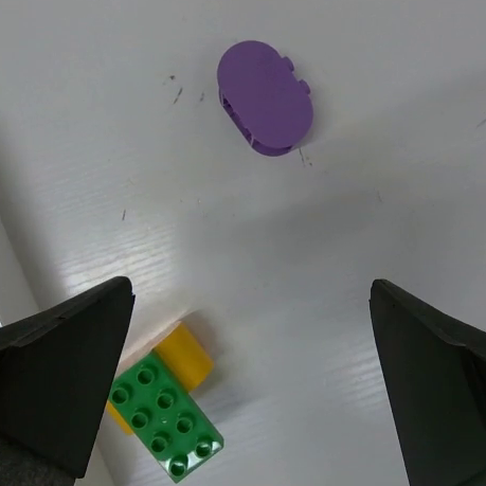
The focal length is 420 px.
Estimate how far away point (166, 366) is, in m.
0.219
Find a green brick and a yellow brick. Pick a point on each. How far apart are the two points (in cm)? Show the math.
Green brick: at (166, 420), depth ≈ 21.3 cm
Yellow brick: at (183, 355), depth ≈ 22.7 cm
Gap in the image plane ≈ 3.1 cm
Depth gap = 22.7 − 21.3 = 1.4 cm
Distance = √(gap in the image plane² + depth gap²) = √(3.1² + 1.4²) = 3.4 cm
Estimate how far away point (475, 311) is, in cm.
27.3
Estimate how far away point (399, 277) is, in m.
0.269
